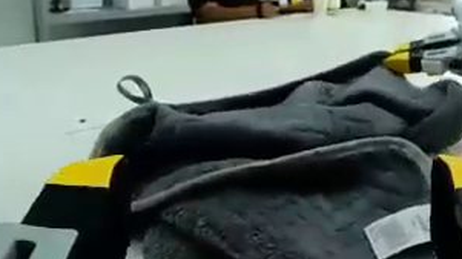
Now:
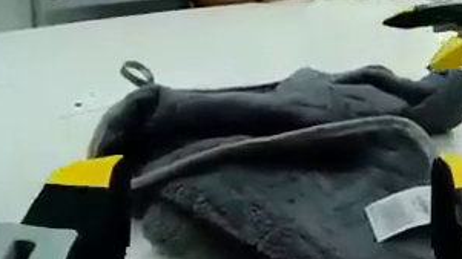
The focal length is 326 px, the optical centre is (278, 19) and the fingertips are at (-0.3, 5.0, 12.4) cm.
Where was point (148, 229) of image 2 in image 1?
[148, 251]
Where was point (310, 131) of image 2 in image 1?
[309, 154]
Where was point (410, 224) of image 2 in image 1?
[410, 243]
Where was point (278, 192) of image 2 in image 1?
[278, 215]
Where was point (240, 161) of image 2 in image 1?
[239, 185]
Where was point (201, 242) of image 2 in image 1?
out of view
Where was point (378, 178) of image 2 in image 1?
[376, 198]
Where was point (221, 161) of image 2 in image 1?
[221, 185]
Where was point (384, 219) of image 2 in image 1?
[384, 239]
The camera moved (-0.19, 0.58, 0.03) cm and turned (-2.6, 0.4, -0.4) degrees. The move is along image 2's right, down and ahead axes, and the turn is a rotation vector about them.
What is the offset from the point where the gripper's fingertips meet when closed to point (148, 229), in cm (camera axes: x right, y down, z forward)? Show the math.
Same point in image 1: (148, 251)
Lens distortion: too large to triangulate
Depth: about 15.3 cm
Right of the camera: about -7.8 cm
Down from the camera: about 12.5 cm
Offset = (right, down, depth) - fingertips = (-7.8, 12.5, 15.3) - (-0.3, 5.0, 12.4) = (-7.5, 7.5, 2.9) cm
Would closing now pinch that exact spot? no
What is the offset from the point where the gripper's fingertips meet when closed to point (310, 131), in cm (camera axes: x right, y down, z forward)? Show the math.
Same point in image 1: (309, 154)
Lens distortion: small
Without the rotation = (309, 154) rotated by (2.6, -0.4, 0.4) degrees = (305, 137)
Shift in y = 137 - 131 = 6 px, too small to triangulate
Depth: about 19.6 cm
Right of the camera: about 2.0 cm
Down from the camera: about 7.0 cm
Offset = (right, down, depth) - fingertips = (2.0, 7.0, 19.6) - (-0.3, 5.0, 12.4) = (2.3, 2.0, 7.2) cm
Would closing now pinch that exact spot? no
